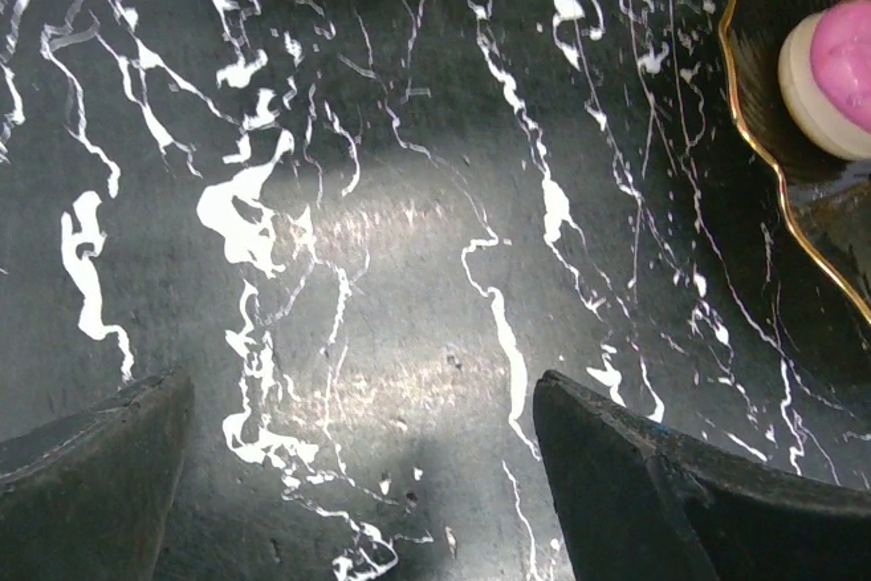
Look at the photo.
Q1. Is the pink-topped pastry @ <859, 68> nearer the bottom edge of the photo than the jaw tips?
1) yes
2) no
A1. 2

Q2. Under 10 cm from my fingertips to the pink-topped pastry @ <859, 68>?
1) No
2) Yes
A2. 1

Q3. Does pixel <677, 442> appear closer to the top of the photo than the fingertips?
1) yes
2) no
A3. 2

